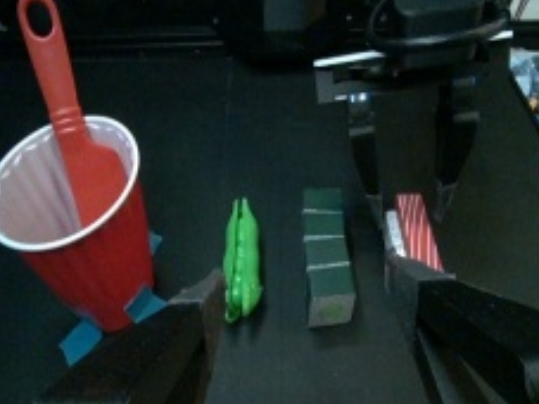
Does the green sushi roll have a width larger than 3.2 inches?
No.
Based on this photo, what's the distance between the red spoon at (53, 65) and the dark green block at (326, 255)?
9.7 inches.
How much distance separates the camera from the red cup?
12.7 inches.
